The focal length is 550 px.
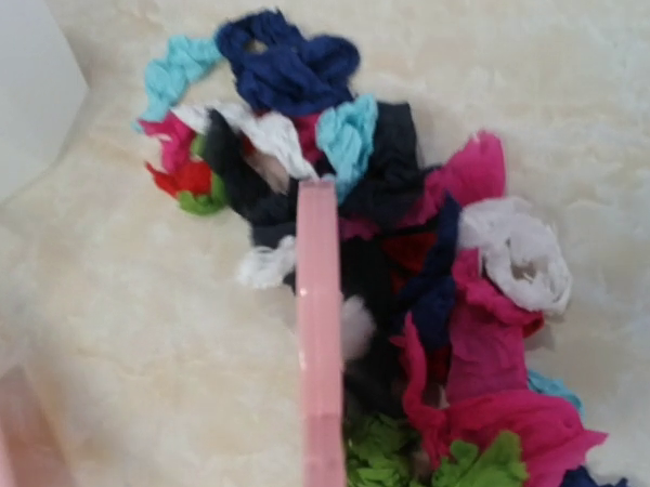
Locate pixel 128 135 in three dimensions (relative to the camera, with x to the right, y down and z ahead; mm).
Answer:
(-134, -74, 361)

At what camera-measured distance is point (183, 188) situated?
32.1 centimetres

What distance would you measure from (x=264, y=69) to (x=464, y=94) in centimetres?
12.2

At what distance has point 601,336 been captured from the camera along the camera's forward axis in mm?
264

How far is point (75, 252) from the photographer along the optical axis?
1.096 feet

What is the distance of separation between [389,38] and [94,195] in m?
0.221

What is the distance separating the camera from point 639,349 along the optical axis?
0.258 m

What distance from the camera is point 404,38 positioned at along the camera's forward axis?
1.154 ft

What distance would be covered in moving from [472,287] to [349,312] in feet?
0.184

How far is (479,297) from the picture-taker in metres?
0.233

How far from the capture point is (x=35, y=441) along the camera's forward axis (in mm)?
291

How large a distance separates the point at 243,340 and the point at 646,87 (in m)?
0.288

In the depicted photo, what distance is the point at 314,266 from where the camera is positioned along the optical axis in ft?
0.416

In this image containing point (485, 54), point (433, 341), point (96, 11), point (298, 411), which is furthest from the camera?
point (96, 11)

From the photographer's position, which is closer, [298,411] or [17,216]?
[298,411]

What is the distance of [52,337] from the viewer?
315 mm

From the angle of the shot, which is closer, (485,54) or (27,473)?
(27,473)

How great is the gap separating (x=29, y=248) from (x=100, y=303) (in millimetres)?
74

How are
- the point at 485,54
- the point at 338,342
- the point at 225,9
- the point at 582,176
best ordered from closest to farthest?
the point at 338,342
the point at 582,176
the point at 485,54
the point at 225,9

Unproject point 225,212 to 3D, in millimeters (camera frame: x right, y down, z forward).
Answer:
(-59, -18, 325)

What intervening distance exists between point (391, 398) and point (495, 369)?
0.048m

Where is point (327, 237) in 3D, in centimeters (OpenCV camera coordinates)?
(0.1, -0.1, 13.2)
